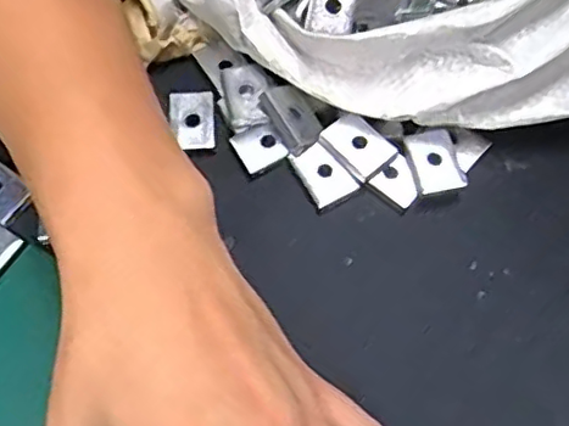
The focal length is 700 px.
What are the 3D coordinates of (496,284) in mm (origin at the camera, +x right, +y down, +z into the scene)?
(84, 28, 278)

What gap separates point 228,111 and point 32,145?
0.295 ft

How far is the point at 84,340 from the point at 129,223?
39mm

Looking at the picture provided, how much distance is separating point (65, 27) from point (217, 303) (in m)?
0.118

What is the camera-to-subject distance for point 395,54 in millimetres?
284

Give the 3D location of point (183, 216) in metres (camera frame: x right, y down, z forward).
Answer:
(-0.034, 0.001, 0.238)

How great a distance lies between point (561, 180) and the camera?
0.296 metres

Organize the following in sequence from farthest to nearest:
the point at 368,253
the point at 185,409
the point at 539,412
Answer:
1. the point at 368,253
2. the point at 539,412
3. the point at 185,409

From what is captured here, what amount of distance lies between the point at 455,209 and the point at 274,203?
7.5 centimetres

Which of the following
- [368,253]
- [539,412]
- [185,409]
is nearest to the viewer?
[185,409]

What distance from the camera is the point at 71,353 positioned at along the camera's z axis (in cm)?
21.9

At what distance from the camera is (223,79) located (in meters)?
0.307

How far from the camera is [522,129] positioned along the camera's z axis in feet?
0.962

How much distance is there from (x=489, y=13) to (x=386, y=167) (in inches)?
2.83

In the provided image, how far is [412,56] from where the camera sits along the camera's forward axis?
0.283 m

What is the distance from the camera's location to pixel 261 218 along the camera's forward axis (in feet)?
0.944

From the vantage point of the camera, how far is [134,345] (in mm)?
207

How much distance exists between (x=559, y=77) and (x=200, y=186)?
0.152 m

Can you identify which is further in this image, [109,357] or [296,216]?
[296,216]

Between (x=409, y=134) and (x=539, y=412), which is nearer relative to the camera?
(x=539, y=412)

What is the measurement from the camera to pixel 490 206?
29.0 centimetres

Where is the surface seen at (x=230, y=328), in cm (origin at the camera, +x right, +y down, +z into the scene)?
(-1.7, 3.6, 22.1)

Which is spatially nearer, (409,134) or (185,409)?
(185,409)
